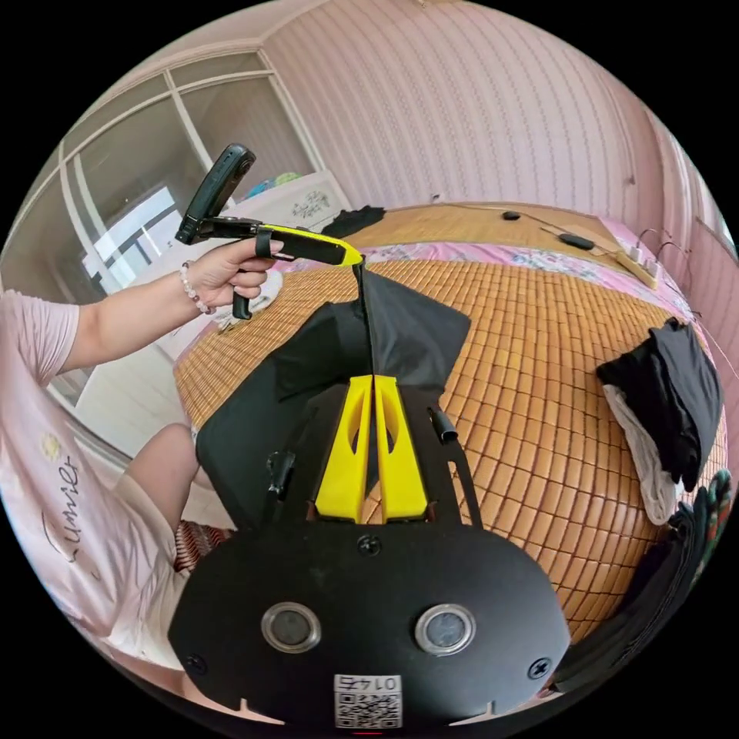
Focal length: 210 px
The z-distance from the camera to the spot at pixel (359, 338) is 43.2 cm.
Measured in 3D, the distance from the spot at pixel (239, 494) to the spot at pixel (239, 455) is 7.5 cm.
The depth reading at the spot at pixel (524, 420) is 22.9 cm.
